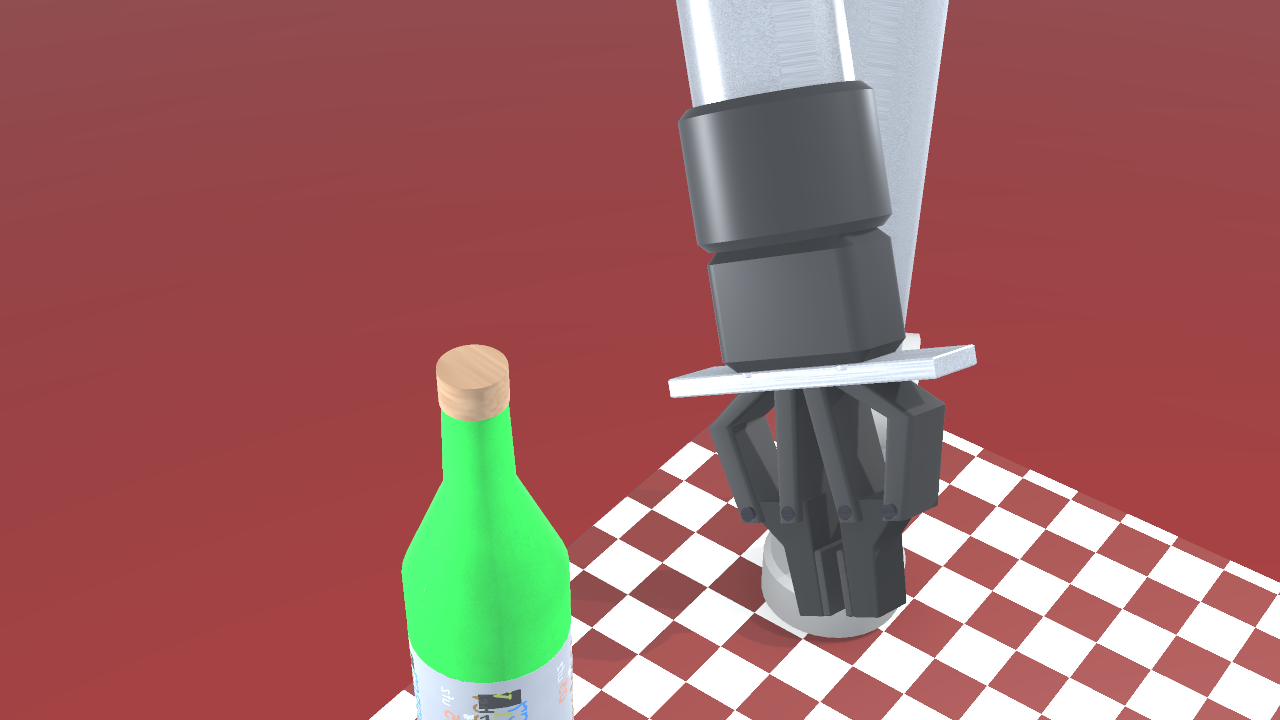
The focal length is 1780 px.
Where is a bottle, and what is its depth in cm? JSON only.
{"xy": [486, 567], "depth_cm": 77.0}
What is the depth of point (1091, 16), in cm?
342.6
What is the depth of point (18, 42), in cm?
332.4
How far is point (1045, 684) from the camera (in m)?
0.998
